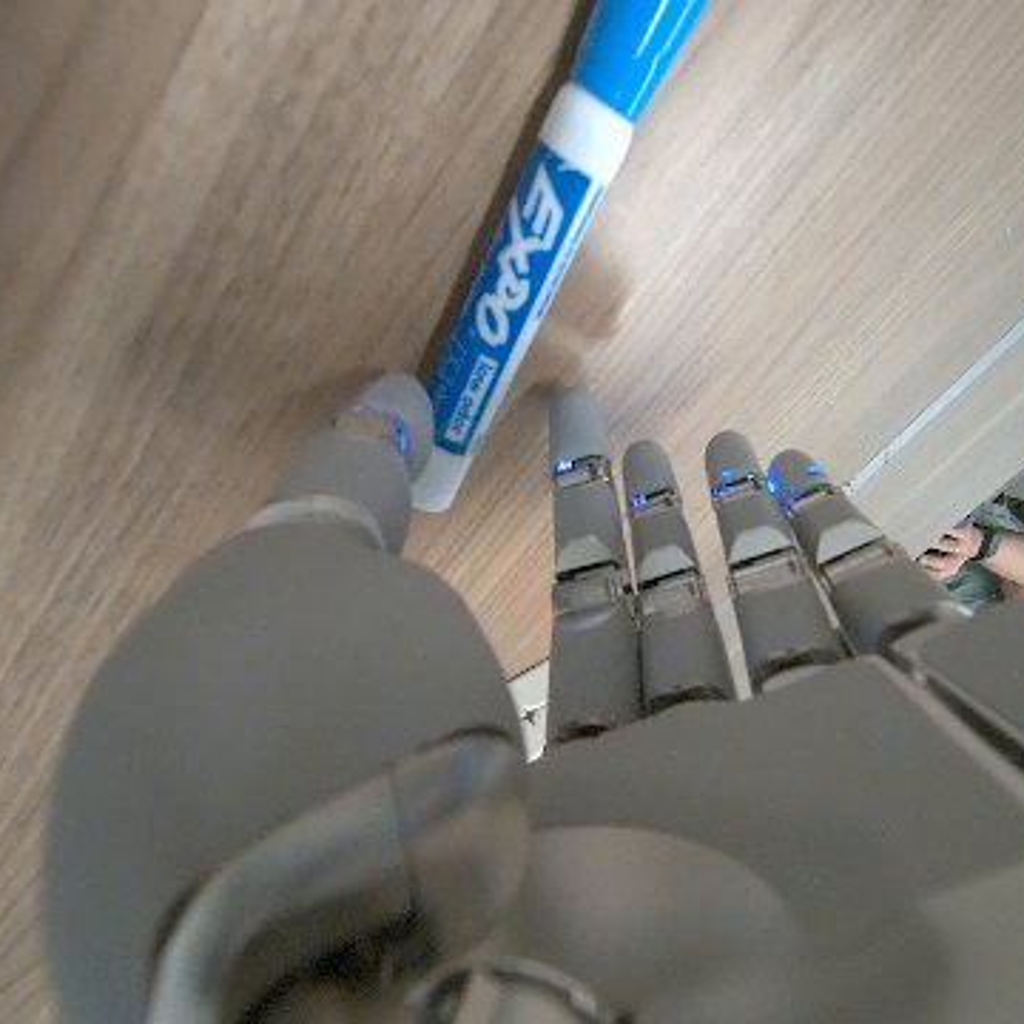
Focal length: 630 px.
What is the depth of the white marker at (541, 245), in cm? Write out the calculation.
Actual size: about 1.5 cm
Edges: (501, 225), (572, 261)
Size in the image = sqrt((572 - 501)^2 + (261 - 225)^2) = 80 px
Distance = focal length * actual size / size in the image = 630 * 1.5 / 80 = 11.8 cm
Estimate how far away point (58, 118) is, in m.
0.087
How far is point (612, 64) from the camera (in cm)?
10.6
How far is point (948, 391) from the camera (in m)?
0.315
